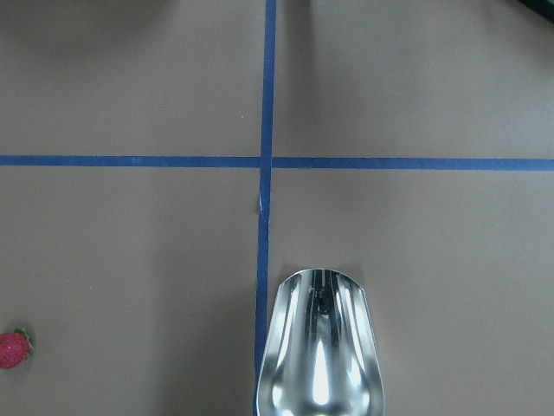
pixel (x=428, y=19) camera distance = 35.9 cm
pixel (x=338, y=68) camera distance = 36.2 cm
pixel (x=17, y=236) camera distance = 37.5 cm
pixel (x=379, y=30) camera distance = 36.2 cm
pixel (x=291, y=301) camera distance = 33.9 cm
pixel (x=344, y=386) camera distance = 31.6 cm
